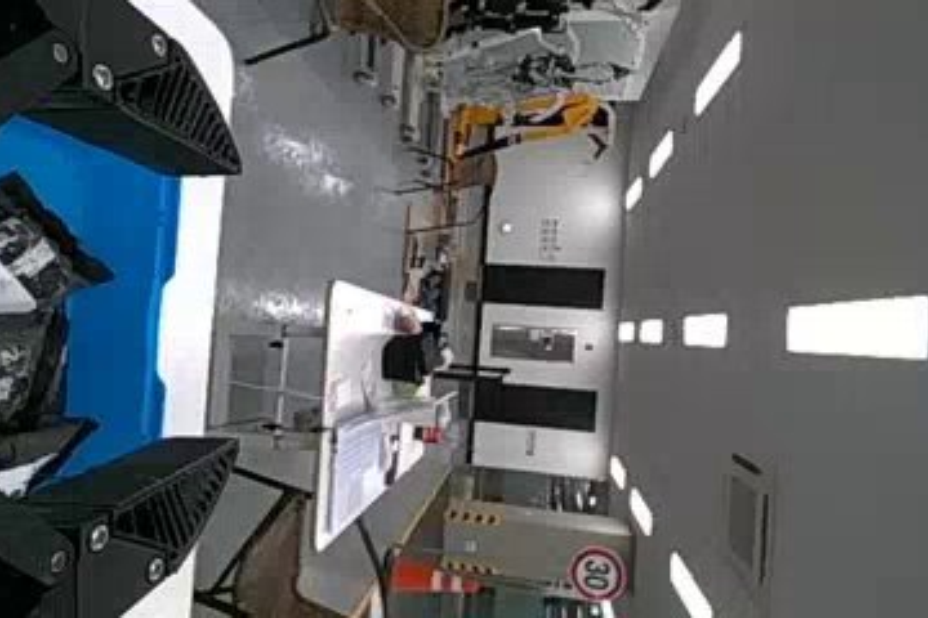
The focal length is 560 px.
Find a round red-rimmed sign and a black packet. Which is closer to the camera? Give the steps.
Round red-rimmed sign: at (599, 570), depth ≈ 478.2 cm
Black packet: at (29, 263), depth ≈ 33.7 cm
Depths: 33.7 < 478.2
Closer: black packet
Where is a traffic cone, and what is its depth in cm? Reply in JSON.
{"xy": [416, 578], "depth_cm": 468.4}
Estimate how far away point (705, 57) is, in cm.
550.0
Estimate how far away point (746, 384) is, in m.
4.02
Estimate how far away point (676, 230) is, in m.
6.17
